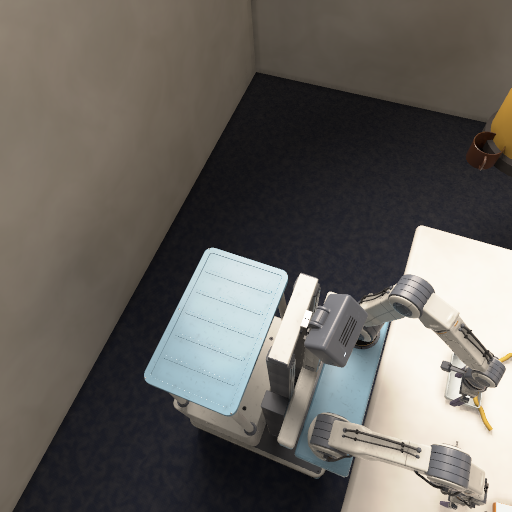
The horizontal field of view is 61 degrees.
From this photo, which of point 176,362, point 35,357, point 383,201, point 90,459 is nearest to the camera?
point 176,362

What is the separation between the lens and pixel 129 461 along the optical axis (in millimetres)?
2285

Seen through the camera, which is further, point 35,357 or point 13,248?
point 35,357

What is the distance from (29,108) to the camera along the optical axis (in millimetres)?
1555

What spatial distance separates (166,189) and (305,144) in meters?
1.116

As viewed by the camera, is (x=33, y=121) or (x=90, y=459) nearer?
(x=33, y=121)

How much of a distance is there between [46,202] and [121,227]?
2.004ft

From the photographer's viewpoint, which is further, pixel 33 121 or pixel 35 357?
pixel 35 357

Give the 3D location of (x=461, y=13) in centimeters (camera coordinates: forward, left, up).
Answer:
(262.5, -123.8, 146.0)

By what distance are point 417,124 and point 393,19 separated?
759mm

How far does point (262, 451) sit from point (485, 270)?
1295mm

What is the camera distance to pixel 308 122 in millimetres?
3307

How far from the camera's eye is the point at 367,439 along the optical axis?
1.143m

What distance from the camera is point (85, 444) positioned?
2338 mm

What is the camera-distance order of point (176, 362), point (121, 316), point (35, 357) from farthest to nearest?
1. point (121, 316)
2. point (35, 357)
3. point (176, 362)

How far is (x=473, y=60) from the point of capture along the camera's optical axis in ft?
9.322

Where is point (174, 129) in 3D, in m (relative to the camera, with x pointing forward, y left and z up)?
(2.598, 0.486, 0.754)

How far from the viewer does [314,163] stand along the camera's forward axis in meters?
3.122

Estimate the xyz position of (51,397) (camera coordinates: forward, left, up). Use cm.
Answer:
(223.2, 104.7, -72.5)

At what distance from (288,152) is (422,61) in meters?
1.087

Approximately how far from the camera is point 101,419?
2.393 metres

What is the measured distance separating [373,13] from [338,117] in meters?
0.725

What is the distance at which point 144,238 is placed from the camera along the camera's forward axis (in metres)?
2.656
